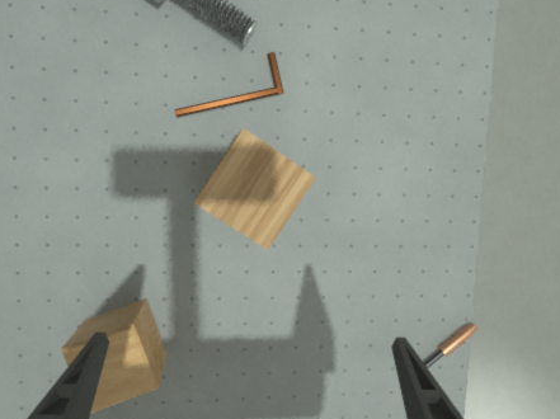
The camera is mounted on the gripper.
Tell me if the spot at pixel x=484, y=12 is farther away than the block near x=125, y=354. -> Yes
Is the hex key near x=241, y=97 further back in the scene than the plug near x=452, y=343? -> No
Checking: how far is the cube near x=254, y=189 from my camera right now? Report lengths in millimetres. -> 190
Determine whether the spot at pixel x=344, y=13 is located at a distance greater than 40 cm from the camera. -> No
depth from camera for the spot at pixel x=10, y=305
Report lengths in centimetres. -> 22.0
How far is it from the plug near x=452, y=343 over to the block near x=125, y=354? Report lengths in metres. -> 0.210
